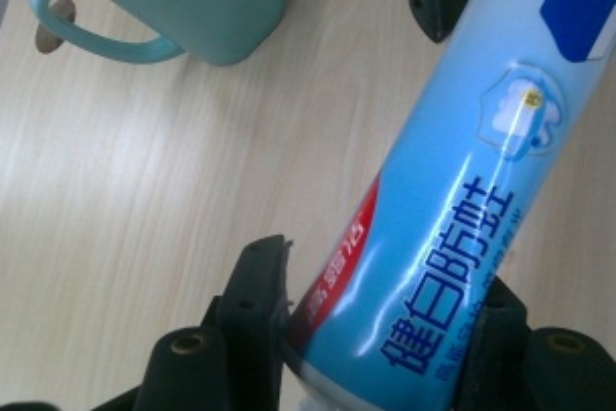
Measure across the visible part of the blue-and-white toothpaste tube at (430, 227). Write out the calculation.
Actual size ≈ 2.7 cm
Edges: (366, 197), (501, 261)
Apparent size = √((501 − 366)² + (261 − 197)²) = 149 px
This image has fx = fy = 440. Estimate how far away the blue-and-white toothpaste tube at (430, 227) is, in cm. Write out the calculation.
Distance = focal length × actual size / apparent size = 440 × 2.7 / 149 = 8.0 cm
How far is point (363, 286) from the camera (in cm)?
7.8
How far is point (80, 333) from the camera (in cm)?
28.1
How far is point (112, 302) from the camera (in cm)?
27.4
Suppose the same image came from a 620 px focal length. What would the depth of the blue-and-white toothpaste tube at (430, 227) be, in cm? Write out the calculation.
Distance = focal length × actual size / apparent size = 620 × 2.7 / 149 = 11.2 cm
